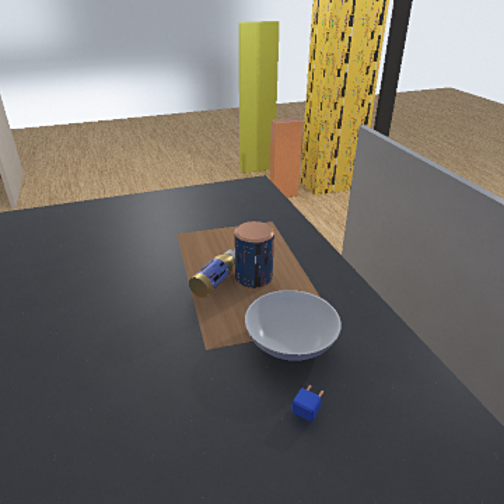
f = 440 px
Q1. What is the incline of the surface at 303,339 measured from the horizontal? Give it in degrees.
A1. 0°

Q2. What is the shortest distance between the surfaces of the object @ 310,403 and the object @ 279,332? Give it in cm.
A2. 3.9 cm

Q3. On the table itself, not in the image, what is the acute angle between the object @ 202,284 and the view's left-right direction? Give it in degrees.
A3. 61°

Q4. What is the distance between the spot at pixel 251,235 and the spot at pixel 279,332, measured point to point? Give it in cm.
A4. 18.1 cm

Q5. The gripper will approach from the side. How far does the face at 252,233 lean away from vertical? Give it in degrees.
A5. 88°

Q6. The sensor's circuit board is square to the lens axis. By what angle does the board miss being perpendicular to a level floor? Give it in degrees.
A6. 33°

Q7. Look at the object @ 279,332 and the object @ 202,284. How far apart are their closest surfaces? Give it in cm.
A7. 10.2 cm

